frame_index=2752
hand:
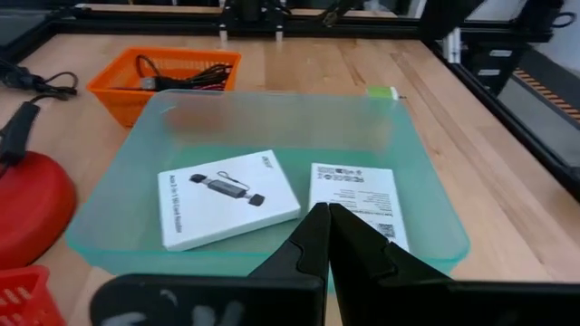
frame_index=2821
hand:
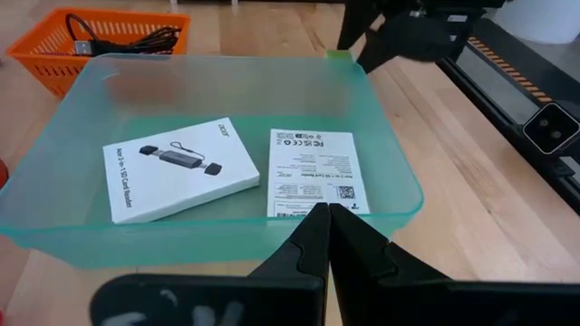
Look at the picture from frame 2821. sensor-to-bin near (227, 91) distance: 300 millimetres.
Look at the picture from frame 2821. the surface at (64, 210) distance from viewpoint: 205 millimetres.
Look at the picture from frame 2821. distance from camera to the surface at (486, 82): 1782 millimetres.
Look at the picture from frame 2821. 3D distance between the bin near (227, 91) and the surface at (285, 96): 61 millimetres.
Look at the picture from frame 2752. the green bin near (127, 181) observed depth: 231 millimetres.
